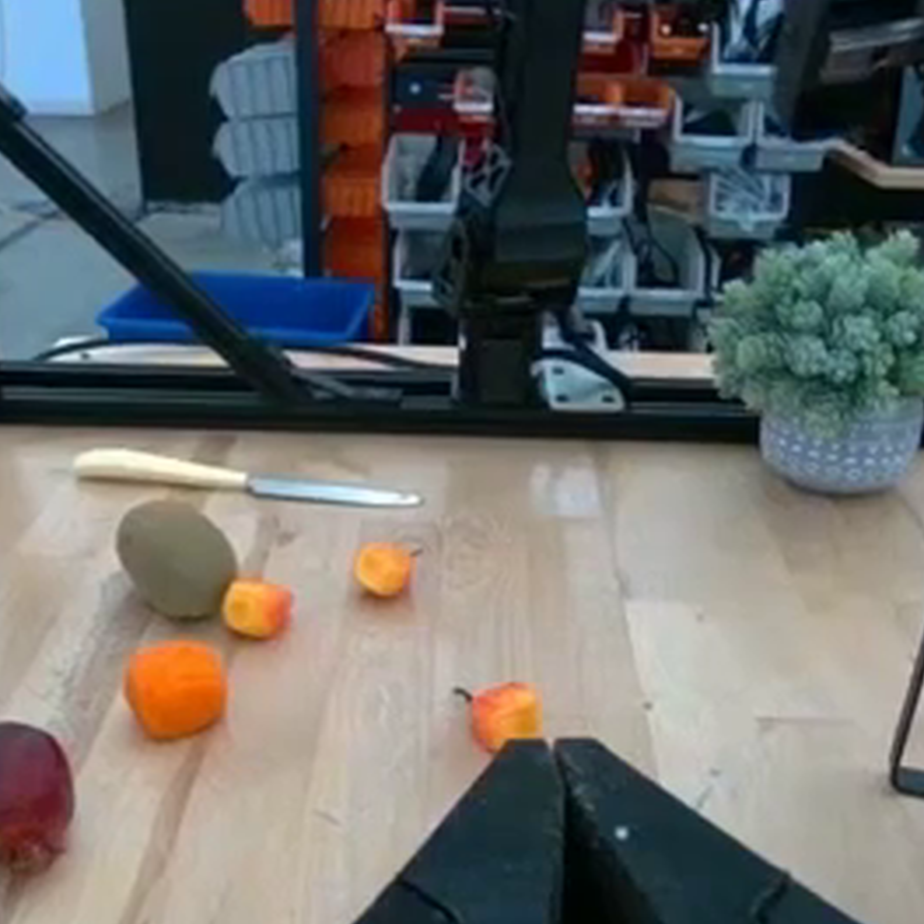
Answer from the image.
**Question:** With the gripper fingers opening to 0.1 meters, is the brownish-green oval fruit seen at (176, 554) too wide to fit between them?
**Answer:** No.

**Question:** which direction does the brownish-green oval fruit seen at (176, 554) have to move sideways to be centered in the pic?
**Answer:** right

